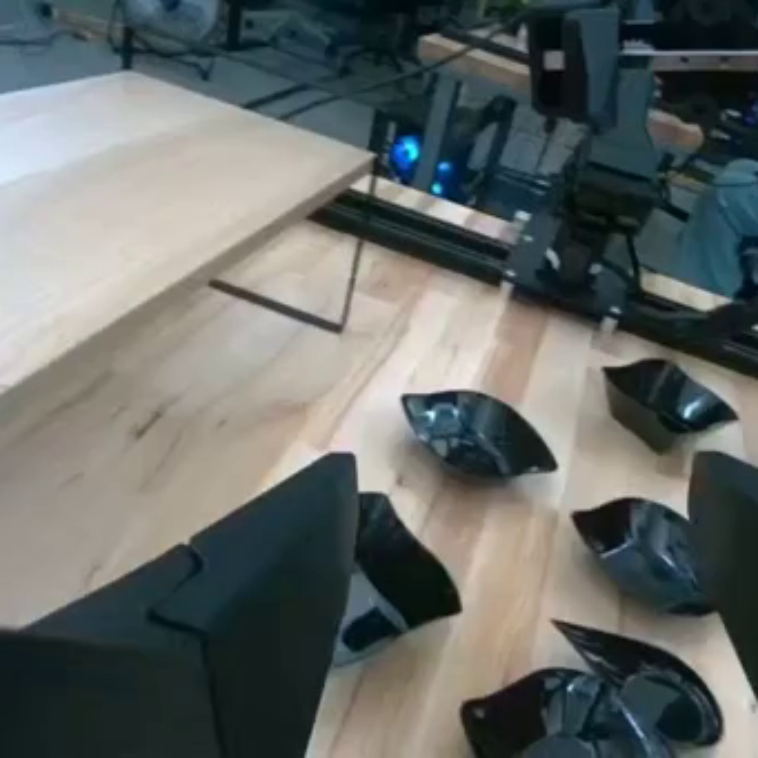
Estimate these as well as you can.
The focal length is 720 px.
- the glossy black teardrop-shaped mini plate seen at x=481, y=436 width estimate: 8.4 cm
